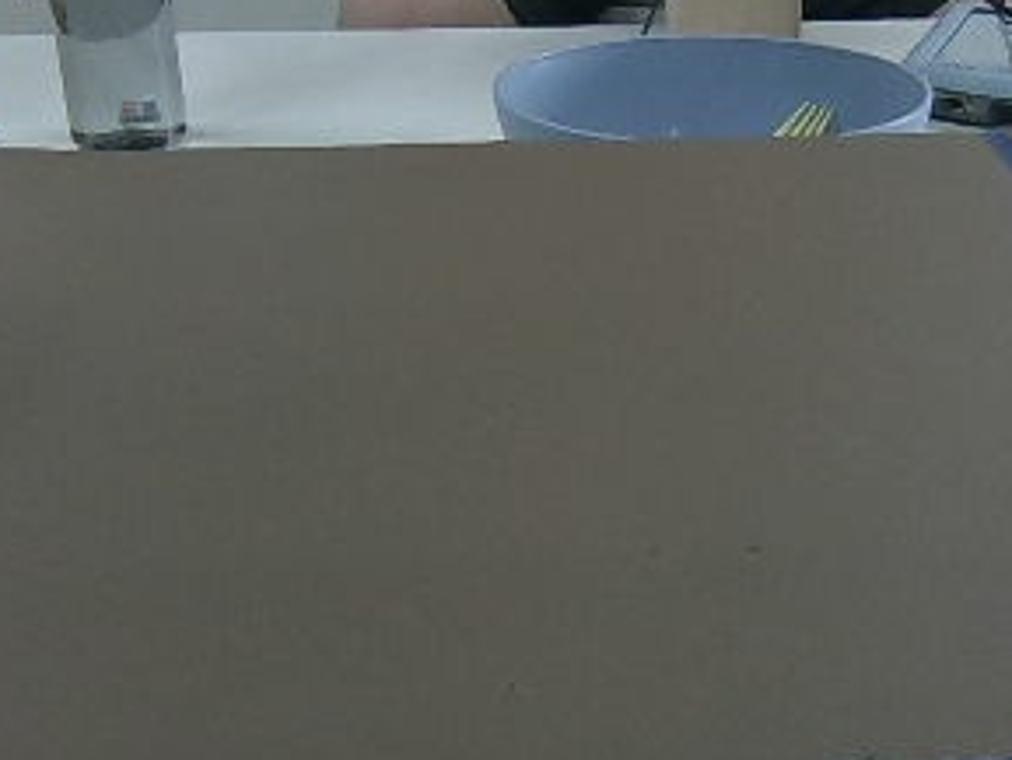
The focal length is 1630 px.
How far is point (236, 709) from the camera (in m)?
0.307
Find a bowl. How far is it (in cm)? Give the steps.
Pixel: (632, 85)
Edge pixels: (495, 87), (929, 87)
Span in the image = 929 − 495 = 434 px
Physical span ≈ 19.8 cm
Depth = focal length × physical span ÷ span in the image = 1630 × 19.8 ÷ 434 = 74.4 cm
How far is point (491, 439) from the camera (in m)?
0.408
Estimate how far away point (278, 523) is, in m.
0.370
